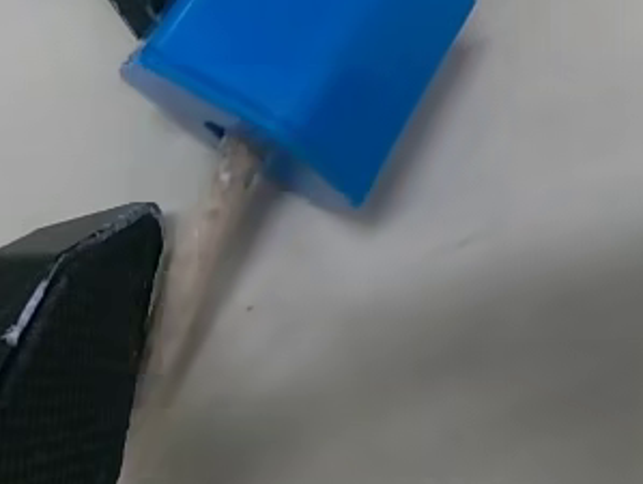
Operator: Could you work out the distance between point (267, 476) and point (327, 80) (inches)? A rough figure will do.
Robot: 2 in
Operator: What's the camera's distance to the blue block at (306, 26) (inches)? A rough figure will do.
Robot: 3 in
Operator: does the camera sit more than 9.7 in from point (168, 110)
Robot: no
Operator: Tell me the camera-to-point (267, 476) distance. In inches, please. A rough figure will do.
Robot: 4 in
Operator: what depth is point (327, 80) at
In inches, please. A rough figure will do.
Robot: 3 in
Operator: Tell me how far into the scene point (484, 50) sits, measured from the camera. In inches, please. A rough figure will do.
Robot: 4 in
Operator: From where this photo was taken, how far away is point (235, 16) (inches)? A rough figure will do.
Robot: 4 in
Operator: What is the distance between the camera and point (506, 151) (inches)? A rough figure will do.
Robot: 4 in
